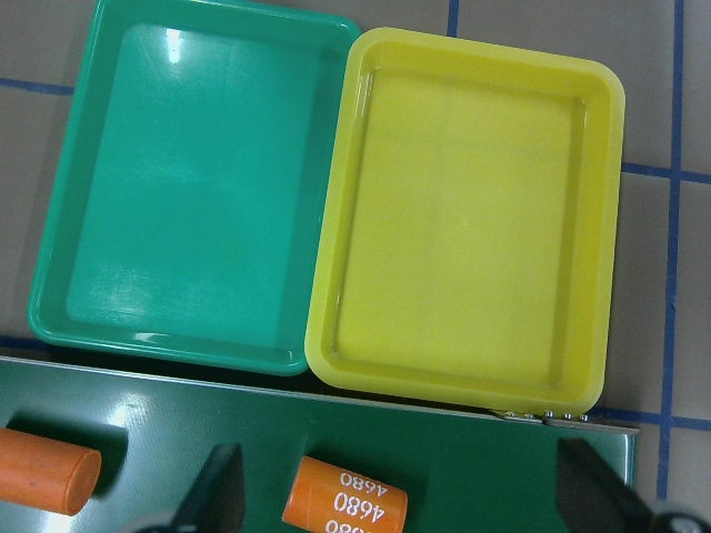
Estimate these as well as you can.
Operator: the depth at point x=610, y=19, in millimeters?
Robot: It's 522 millimeters away.
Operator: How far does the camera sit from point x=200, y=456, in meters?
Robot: I'd say 0.390 meters.
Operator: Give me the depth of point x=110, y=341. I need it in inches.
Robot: The depth is 17.3 inches.
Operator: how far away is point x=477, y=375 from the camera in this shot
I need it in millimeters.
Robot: Somewhere near 470 millimeters.
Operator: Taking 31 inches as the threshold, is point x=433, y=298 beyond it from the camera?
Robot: No.
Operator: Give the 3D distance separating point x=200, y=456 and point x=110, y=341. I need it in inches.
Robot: That's roughly 5.1 inches.
